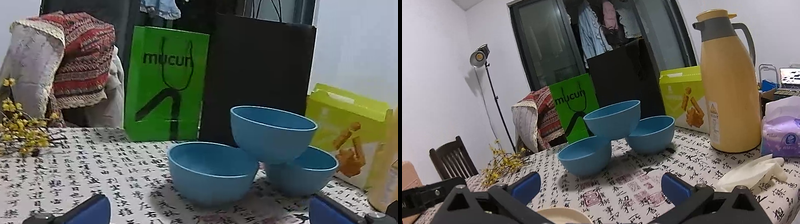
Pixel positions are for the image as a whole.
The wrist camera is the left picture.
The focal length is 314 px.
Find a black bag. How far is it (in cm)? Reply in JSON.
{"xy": [257, 79], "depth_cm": 76.6}
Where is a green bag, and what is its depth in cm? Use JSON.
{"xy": [165, 83], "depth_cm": 73.5}
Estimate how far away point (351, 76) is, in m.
2.849
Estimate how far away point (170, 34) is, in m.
0.711
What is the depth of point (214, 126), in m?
0.806
